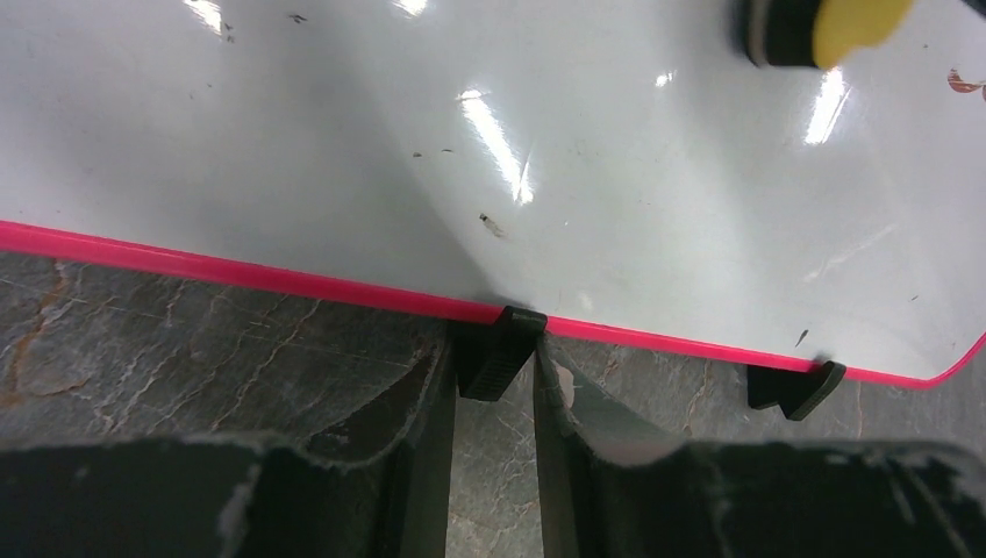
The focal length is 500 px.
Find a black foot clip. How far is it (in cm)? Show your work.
Position in the image: (792, 390)
Endpoints: (796, 372), (799, 420)
Size in the image = √((799 - 796)² + (420 - 372)²) = 48 px
Actual size ≈ 2.2 cm
Distance from the camera = focal length · actual size / size in the image = 500 · 2.2 / 48 = 22.9 cm
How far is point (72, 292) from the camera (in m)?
0.115
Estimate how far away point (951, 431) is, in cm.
32.8
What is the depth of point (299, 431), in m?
0.134
